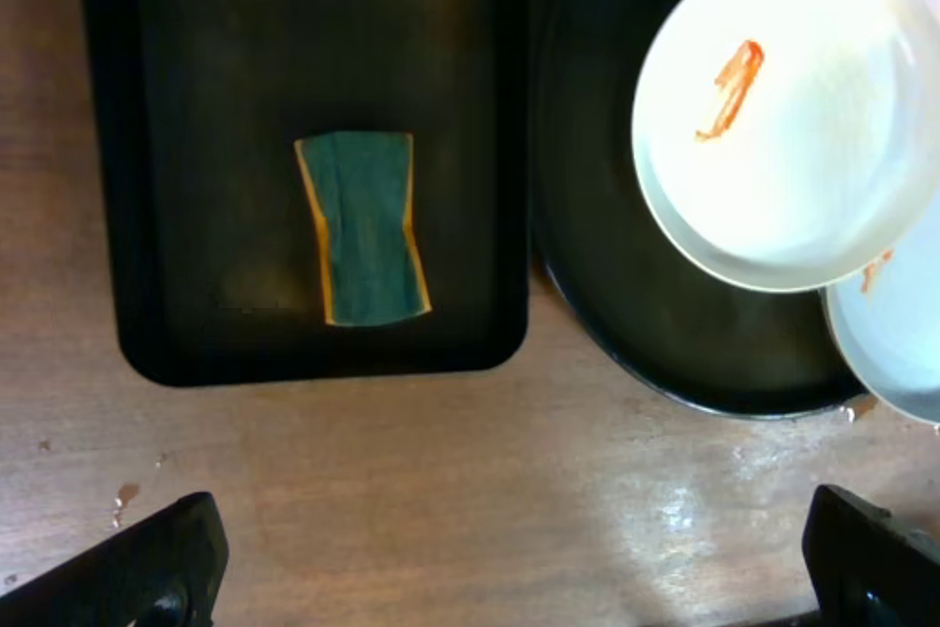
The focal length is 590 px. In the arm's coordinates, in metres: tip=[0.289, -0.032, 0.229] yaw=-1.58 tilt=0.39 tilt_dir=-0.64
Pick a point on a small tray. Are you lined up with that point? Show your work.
Small tray: at (472, 148)
Where the gripper would land: (412, 314)
Error right in the picture ≈ 0.033 m
Error up in the picture ≈ 0.089 m
Picture right, in the arm's axes = (cos(yaw), sin(yaw)) = (cos(-1.58), sin(-1.58)) = (-0.009, -1.000)
Picture up, in the arm's axes = (-sin(yaw), cos(yaw)) = (1.000, -0.009)
Move = error right * picture right + error up * picture up = 0.033 * (-0.009, -1.000) + 0.089 * (1.000, -0.009) = (0.089, -0.034) m
Goal = tip + move = (0.289, -0.032) + (0.089, -0.034) = (0.378, -0.066) m
Length of the move = sqrt(0.089^2 + (-0.034)^2) = 0.095 m
Lined up (within 0.02 m)? 0.095 >= 0.02, so no
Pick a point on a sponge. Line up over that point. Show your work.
Sponge: at (363, 228)
Where the gripper would land: (412, 314)
Error right in the picture ≈ -0.024 m
Error up in the picture ≈ 0.047 m
Picture right, in the arm's axes = (cos(yaw), sin(yaw)) = (cos(-1.58), sin(-1.58)) = (-0.009, -1.000)
Picture up, in the arm's axes = (-sin(yaw), cos(yaw)) = (1.000, -0.009)
Move = error right * picture right + error up * picture up = -0.024 * (-0.009, -1.000) + 0.047 * (1.000, -0.009) = (0.047, 0.024) m
Goal = tip + move = (0.289, -0.032) + (0.047, 0.024) = (0.336, -0.008) m
Length of the move = sqrt(0.047^2 + 0.024^2) = 0.053 m
Lined up before moving (within 0.02 m)? 0.053 >= 0.02, so no
